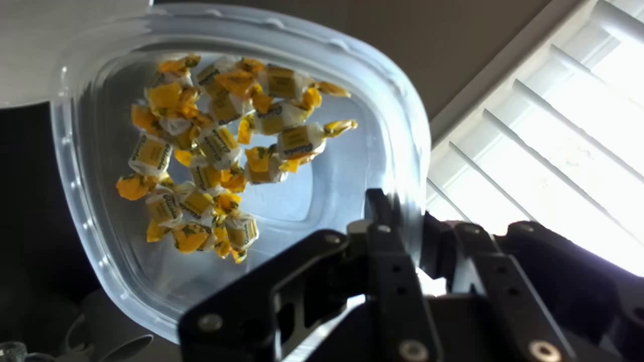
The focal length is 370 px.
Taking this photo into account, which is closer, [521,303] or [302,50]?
[521,303]

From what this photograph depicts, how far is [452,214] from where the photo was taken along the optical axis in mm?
693

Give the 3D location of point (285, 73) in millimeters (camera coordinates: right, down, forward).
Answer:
(-17, -48, 162)

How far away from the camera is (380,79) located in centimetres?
14.1

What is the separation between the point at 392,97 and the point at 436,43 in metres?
0.487

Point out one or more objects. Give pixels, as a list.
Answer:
- clear bowl (282, 201)

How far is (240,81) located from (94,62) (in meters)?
0.060

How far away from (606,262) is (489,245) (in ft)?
0.105

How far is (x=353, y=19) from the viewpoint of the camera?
1.608 ft

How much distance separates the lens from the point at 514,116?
0.632m

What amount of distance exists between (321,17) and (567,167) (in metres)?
0.462

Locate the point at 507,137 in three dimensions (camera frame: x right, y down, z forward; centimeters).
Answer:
(31.8, -7.7, 63.8)

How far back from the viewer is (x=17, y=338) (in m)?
0.567

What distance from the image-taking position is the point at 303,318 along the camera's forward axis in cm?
11.1

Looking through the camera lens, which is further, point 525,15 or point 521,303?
point 525,15

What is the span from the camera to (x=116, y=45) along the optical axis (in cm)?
14.9

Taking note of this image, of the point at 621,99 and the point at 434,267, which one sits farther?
the point at 621,99

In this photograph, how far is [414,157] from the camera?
0.485ft
